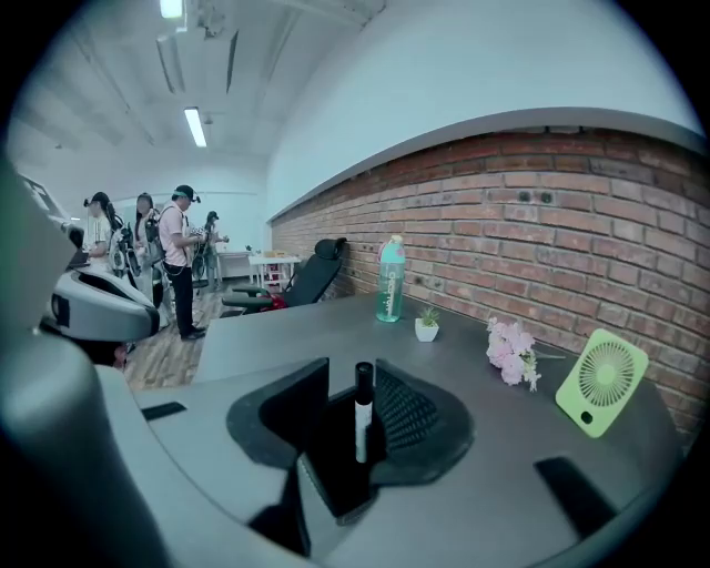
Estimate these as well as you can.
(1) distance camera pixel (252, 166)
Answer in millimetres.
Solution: 3298 millimetres
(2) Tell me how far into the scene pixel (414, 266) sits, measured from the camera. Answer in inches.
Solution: 30.6 inches
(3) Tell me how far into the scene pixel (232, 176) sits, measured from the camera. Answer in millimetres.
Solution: 3116 millimetres
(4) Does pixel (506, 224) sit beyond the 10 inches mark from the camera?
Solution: yes
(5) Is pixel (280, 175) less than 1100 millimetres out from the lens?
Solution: no
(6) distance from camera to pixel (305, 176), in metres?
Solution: 1.431 metres
